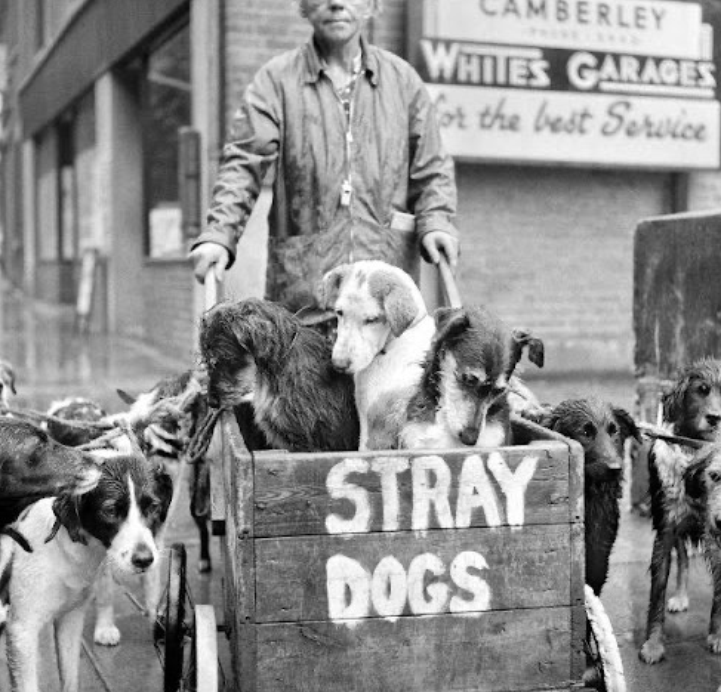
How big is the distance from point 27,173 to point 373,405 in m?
25.3

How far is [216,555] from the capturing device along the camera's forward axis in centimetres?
608

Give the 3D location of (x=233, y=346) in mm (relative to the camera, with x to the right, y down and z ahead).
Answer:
(-404, 2, 3544)

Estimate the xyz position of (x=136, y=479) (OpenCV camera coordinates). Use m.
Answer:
(-0.69, 0.41, 3.48)

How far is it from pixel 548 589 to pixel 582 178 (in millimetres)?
8149

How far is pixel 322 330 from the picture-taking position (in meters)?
4.17

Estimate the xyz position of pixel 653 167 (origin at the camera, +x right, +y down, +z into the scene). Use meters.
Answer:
(2.87, -1.75, 10.75)

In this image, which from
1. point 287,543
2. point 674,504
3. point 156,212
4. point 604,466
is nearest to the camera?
point 287,543

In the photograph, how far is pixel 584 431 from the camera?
371 cm

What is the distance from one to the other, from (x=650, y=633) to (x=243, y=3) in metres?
6.84

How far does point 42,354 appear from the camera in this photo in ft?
43.1

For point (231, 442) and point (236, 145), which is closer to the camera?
point (231, 442)

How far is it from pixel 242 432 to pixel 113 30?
474 inches

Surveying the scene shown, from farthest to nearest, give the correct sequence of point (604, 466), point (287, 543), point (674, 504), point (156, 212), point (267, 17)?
point (156, 212) > point (267, 17) > point (674, 504) > point (604, 466) > point (287, 543)

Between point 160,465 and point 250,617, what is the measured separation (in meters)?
1.46

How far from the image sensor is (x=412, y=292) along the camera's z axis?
11.7 ft

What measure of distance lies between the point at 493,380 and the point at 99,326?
562 inches

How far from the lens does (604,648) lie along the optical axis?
323 cm

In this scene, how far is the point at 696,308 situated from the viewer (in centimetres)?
627

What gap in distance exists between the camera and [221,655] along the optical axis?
178 inches

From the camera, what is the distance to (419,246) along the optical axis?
15.7 feet

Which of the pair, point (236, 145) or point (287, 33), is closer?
point (236, 145)

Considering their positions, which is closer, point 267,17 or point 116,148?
point 267,17
